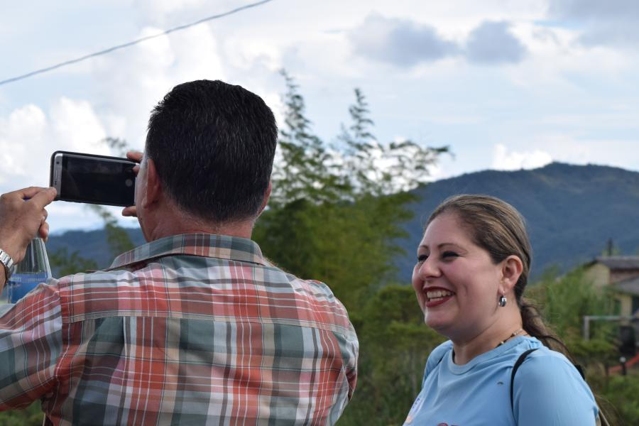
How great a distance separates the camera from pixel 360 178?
27.9 feet

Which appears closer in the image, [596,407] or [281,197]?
[596,407]

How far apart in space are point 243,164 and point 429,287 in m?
0.82

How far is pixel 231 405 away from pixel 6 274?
44 cm

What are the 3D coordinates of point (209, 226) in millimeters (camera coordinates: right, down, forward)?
(-193, 24, 1490)

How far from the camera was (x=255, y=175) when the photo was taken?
1.49 meters

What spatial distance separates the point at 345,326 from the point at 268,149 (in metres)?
0.37

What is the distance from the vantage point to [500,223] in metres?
2.16

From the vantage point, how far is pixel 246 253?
151cm

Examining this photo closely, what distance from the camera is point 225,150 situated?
1.46m

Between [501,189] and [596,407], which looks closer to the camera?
[596,407]

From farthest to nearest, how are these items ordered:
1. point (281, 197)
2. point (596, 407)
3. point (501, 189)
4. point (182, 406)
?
point (281, 197) > point (501, 189) > point (596, 407) > point (182, 406)

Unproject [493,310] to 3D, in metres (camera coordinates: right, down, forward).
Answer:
(0.43, 0.24, 2.11)

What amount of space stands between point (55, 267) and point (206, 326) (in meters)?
6.94

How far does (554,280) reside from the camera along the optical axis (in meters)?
12.4

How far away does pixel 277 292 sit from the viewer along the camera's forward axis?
1.52m

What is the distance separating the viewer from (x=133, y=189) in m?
1.83

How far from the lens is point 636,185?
29062mm

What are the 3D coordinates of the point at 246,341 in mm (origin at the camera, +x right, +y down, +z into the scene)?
(-124, 219, 1444)

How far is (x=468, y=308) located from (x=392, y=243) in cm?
685

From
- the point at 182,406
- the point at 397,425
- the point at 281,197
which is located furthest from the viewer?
the point at 281,197

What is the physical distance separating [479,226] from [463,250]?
8 cm

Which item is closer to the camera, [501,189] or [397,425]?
[501,189]
